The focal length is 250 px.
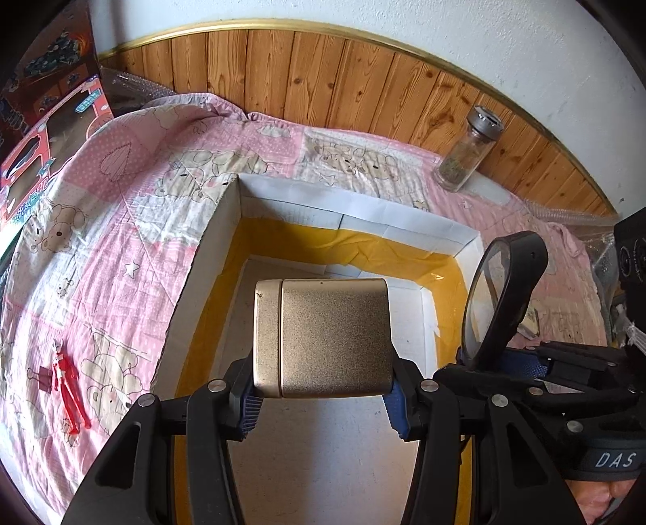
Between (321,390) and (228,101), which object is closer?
(321,390)

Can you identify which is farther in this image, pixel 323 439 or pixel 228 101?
pixel 228 101

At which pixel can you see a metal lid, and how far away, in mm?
(485, 123), 290 mm

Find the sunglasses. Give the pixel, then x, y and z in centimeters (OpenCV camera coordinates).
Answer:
(501,299), at (7.4, 1.1, 8.3)

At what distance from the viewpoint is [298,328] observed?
8.8cm

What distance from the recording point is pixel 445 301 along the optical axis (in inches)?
9.53

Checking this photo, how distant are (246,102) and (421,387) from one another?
571 millimetres

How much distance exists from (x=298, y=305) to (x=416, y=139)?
0.517 meters

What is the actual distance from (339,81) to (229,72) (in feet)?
0.741

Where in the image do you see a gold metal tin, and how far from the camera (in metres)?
(323,337), 0.087 metres

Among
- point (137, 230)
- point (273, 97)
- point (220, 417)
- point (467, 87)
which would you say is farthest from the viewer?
point (273, 97)

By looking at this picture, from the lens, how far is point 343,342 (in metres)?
0.086

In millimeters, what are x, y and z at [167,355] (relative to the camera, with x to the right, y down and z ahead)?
(-83, 44, 108)

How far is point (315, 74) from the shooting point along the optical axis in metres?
0.360

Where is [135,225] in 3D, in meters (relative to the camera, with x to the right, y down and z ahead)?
(-0.263, -0.068, 0.271)

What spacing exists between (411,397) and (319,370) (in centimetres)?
3.3

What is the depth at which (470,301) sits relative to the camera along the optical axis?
0.406ft

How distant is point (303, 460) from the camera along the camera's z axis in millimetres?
182

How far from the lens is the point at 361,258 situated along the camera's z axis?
25.3 cm

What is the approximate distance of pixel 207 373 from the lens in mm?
181
